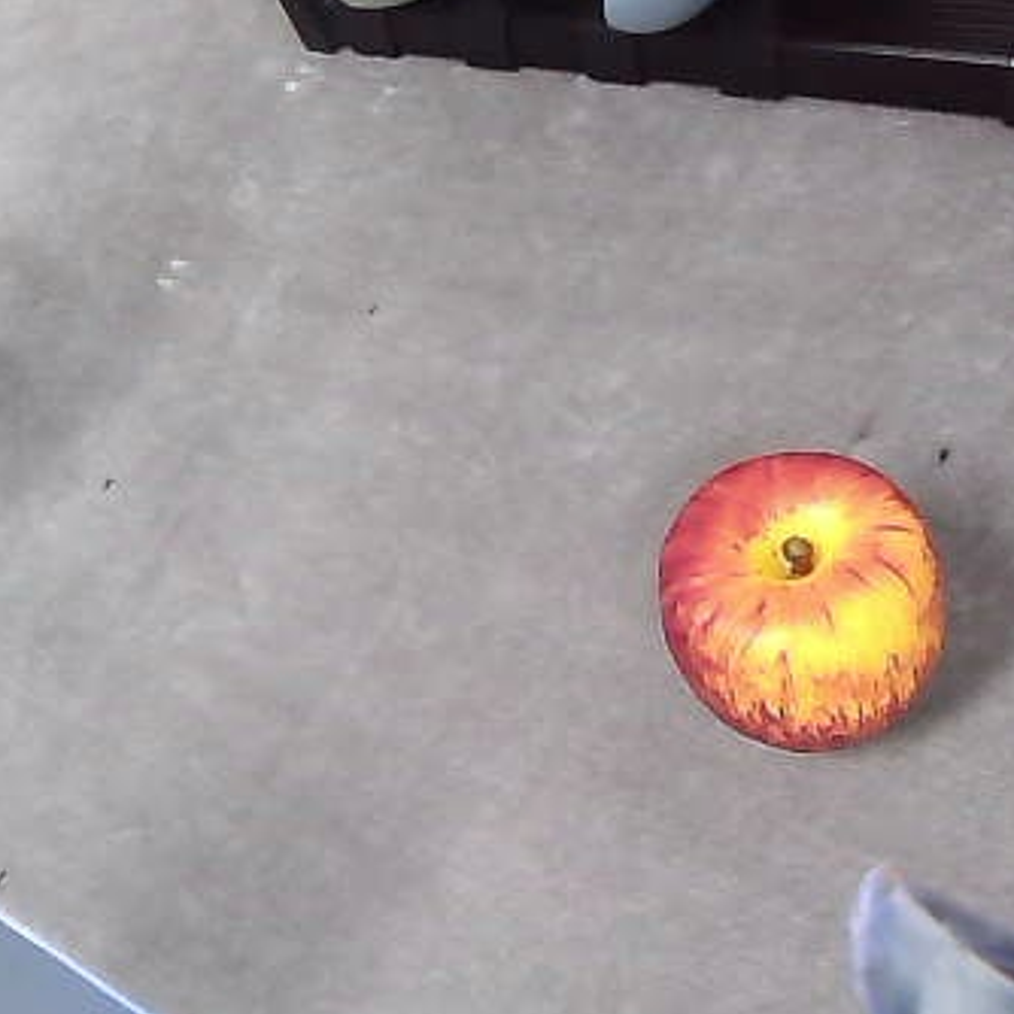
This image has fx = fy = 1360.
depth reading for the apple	33 centimeters.
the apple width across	7 centimeters.
